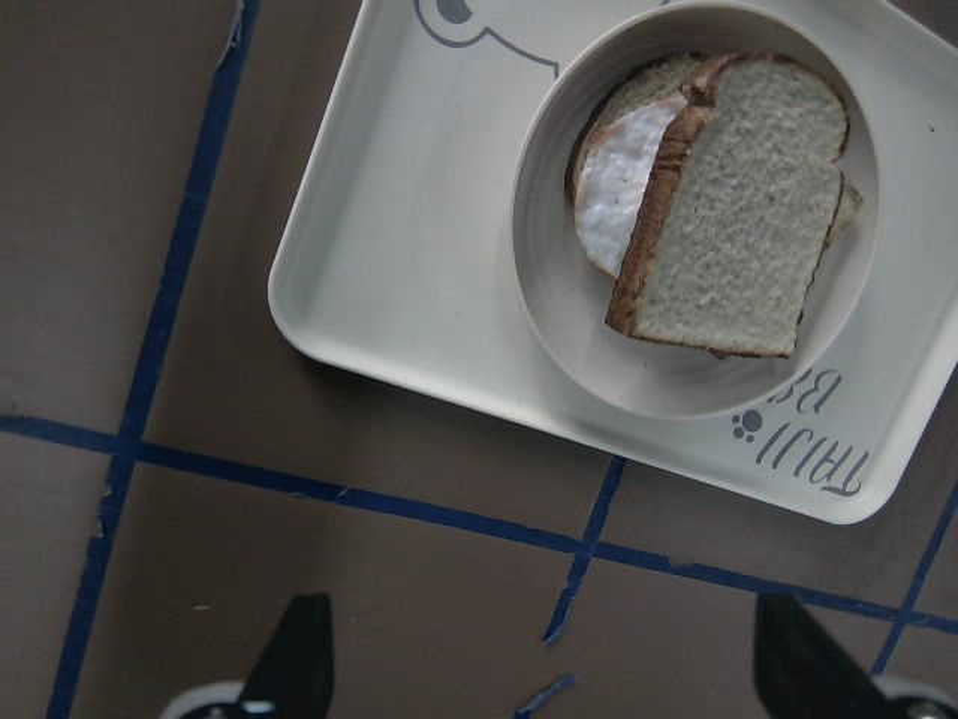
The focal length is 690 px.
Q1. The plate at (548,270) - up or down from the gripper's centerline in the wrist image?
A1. Up

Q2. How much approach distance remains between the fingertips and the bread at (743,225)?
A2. 0.170 meters

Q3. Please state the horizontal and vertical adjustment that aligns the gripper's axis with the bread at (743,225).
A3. 0.105 meters to the right; 0.101 meters up

